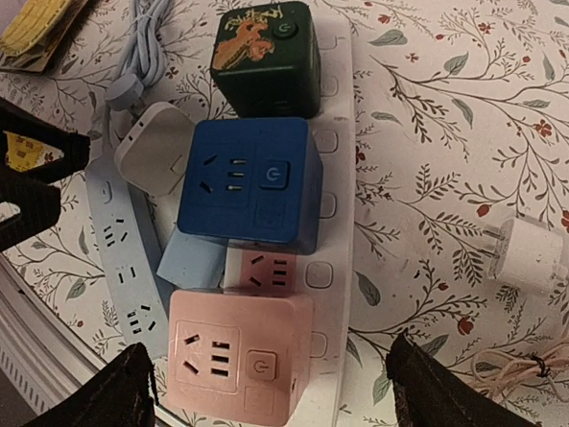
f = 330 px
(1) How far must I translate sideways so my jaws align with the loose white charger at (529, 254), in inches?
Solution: 6.3 inches to the right
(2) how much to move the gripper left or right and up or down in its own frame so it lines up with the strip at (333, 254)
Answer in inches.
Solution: 1.5 inches to the right; 0.9 inches down
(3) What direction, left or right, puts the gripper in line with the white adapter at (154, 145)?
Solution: Left
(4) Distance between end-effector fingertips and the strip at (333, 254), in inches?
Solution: 4.0 inches
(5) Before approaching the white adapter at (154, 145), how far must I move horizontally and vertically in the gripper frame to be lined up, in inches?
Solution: 3.2 inches to the left; 1.0 inches up
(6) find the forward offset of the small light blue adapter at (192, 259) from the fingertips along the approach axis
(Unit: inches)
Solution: 4.4 inches
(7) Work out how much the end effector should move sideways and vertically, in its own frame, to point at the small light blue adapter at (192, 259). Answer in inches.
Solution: 1.9 inches to the left; 1.6 inches down
